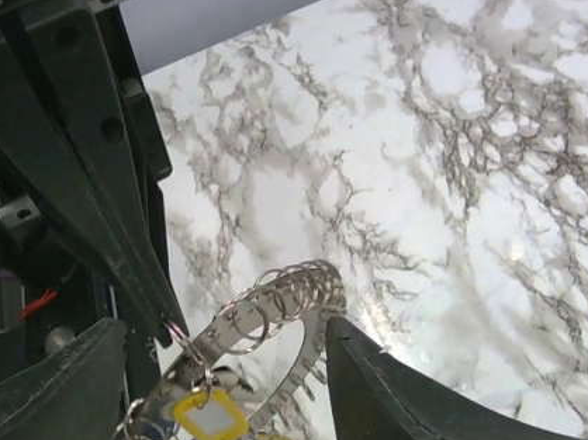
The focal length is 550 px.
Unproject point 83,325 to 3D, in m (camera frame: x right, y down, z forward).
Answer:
(-0.191, 0.096, 0.483)

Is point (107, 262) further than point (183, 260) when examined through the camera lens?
No

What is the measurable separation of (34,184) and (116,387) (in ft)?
0.29

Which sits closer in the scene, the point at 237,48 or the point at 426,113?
the point at 426,113

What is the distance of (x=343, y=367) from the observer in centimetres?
11.7

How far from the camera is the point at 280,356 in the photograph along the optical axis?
17.12 inches

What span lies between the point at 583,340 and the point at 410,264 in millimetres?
133

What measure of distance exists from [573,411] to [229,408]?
0.27 metres

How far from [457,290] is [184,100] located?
1.256 feet

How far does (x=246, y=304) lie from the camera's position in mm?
199

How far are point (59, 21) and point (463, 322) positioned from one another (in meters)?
0.35

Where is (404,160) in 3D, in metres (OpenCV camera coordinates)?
(0.101, -0.054, 0.525)

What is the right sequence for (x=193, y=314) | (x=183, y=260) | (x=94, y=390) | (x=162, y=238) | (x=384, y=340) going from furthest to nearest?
(x=183, y=260) → (x=193, y=314) → (x=384, y=340) → (x=162, y=238) → (x=94, y=390)

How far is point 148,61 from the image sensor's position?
0.72 metres

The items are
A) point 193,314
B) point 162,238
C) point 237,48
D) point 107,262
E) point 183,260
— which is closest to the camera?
point 107,262

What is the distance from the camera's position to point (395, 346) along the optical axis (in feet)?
1.38

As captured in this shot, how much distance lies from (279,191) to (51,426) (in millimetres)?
455

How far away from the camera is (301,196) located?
0.53 m

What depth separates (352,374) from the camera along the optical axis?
0.11 metres

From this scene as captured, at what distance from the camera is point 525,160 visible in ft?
1.63

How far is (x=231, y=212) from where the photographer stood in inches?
21.01

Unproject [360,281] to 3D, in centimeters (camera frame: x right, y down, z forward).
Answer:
(5.5, 5.1, 46.1)

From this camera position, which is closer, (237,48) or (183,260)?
(183,260)
